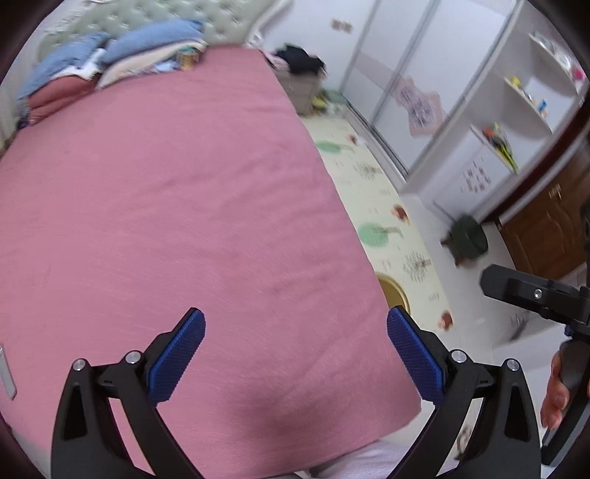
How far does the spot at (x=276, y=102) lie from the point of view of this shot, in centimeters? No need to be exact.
Close to 77 cm.

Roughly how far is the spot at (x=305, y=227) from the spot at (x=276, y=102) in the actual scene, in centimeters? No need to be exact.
approx 60 cm

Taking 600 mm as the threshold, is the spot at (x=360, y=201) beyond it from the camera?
Yes.

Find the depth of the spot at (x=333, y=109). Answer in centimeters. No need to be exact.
Depth: 178 cm.

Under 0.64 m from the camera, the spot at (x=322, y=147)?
No.

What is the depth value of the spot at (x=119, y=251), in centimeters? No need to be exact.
About 37 cm.

